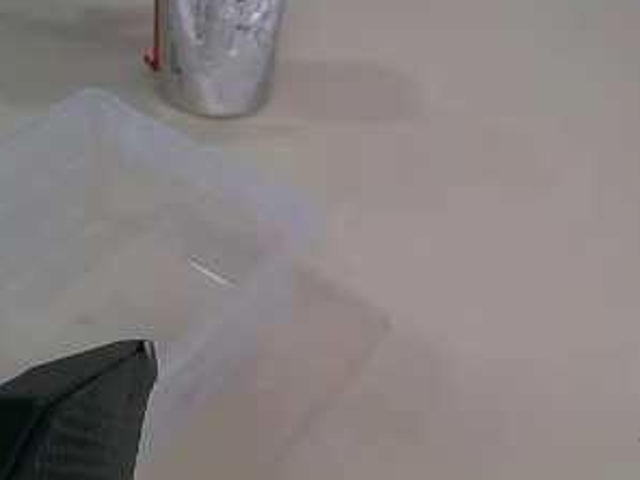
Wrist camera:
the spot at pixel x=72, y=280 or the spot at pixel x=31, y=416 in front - The spot at pixel x=31, y=416.
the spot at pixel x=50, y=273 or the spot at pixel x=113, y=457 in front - The spot at pixel x=113, y=457.
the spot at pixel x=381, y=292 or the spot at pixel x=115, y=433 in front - The spot at pixel x=115, y=433.
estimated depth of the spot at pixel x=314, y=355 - 11.4 inches.
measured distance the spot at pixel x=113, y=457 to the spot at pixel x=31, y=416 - 0.7 inches.
